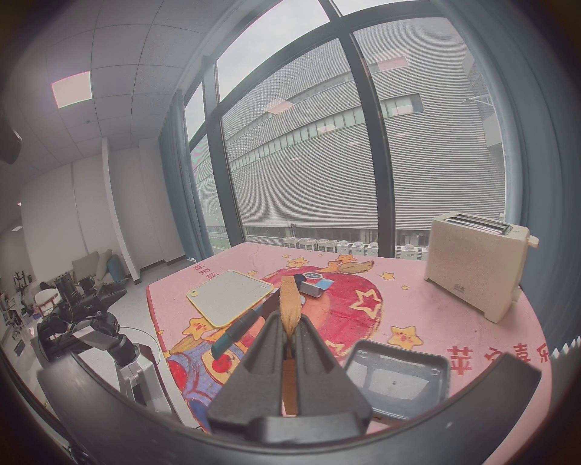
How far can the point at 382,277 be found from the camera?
1.224 feet

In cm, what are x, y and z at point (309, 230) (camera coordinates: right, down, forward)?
(14.1, -1.5, 114.1)

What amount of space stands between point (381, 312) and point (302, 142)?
101.4 cm

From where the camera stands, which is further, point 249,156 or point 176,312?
point 249,156

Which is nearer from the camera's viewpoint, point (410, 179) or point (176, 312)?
point (176, 312)

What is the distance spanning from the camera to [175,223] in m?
2.882

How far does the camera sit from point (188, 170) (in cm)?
179.7

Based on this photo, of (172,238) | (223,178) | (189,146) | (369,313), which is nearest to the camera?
(369,313)

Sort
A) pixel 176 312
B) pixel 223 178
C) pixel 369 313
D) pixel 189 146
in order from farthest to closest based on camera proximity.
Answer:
1. pixel 189 146
2. pixel 223 178
3. pixel 176 312
4. pixel 369 313

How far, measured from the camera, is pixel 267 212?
1.368m

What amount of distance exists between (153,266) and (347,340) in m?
4.098

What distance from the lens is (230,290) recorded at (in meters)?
0.436

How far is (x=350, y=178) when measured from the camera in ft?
2.749

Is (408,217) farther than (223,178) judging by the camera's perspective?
No

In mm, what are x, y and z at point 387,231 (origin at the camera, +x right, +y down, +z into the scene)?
(457, -3, 666)

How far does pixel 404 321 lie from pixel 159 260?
4.136 meters

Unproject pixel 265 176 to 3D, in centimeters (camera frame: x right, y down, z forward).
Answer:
(-20.2, -46.2, 124.4)

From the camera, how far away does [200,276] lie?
0.557 meters

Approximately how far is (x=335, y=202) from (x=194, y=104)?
2.452 metres

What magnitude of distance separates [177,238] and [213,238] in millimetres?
1595

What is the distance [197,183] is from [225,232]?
2.980 feet

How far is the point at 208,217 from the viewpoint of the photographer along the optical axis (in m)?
2.116

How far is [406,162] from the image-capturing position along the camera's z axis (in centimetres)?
58.7
